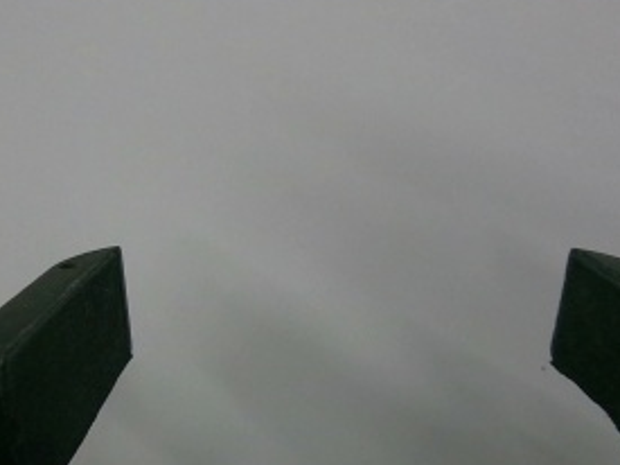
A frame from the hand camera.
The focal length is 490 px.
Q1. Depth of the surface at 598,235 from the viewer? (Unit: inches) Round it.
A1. 6 inches

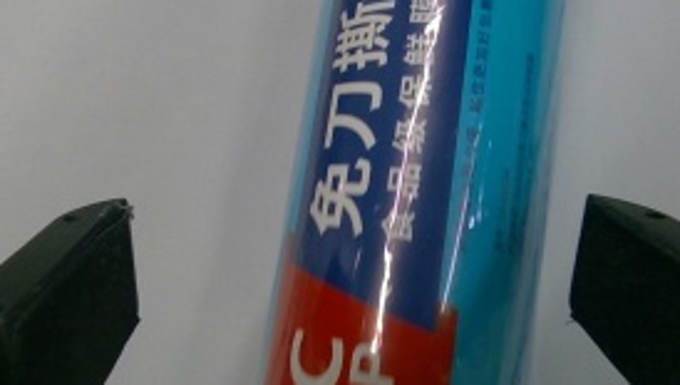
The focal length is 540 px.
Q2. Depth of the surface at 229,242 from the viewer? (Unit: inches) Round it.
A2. 6 inches

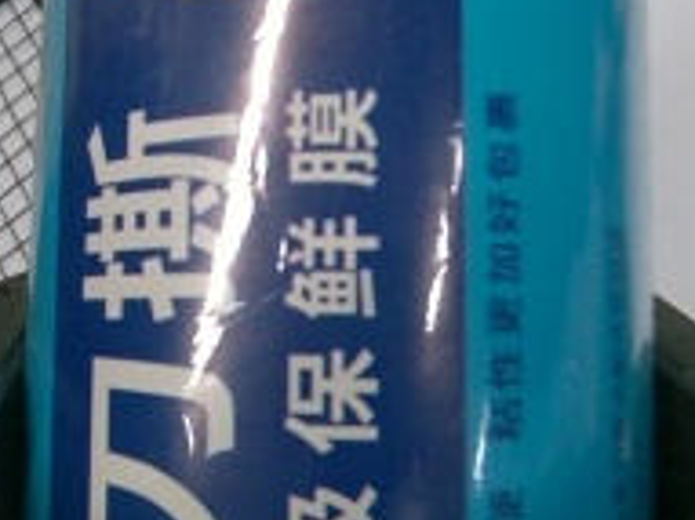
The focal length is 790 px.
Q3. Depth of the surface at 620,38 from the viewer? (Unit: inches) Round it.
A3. 3 inches

